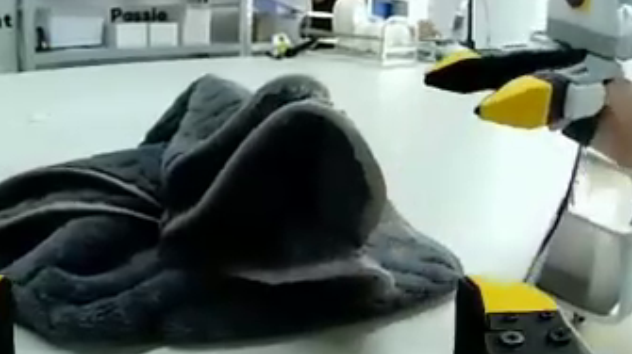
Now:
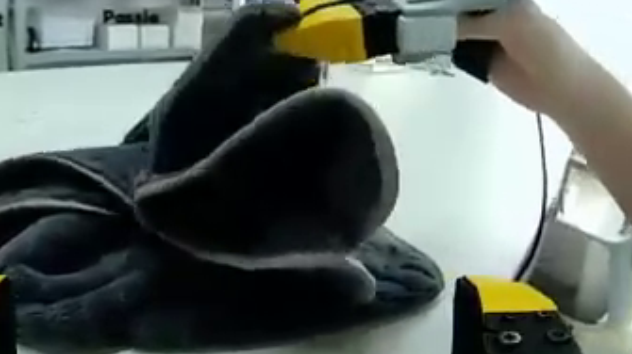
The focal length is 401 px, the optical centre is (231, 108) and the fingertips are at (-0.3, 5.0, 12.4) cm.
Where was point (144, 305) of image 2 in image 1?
[178, 303]
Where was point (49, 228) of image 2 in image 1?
[80, 231]
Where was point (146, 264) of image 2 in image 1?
[177, 263]
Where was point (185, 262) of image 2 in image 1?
[214, 259]
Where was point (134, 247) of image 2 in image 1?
[164, 246]
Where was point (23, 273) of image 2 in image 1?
[57, 276]
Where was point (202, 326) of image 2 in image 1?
[234, 322]
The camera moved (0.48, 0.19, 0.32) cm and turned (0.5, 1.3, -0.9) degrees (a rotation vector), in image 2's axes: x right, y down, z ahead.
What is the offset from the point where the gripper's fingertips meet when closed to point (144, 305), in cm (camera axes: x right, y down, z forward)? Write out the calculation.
Match in image 1: (178, 303)
Lens distortion: too large to triangulate
Estimated depth ~ 16.7 cm
Right of the camera ~ -4.0 cm
Down from the camera ~ 9.2 cm
Offset = (right, down, depth) - fingertips = (-4.0, 9.2, 16.7) - (-0.3, 5.0, 12.4) = (-3.7, 4.2, 4.3) cm
Between the fingers? no
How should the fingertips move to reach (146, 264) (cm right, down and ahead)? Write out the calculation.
Match in image 1: (177, 263)
Lens distortion: too large to triangulate
Estimated depth ~ 18.3 cm
Right of the camera ~ -4.2 cm
Down from the camera ~ 7.6 cm
Offset = (right, down, depth) - fingertips = (-4.2, 7.6, 18.3) - (-0.3, 5.0, 12.4) = (-3.9, 2.6, 5.9) cm
Between the fingers? no
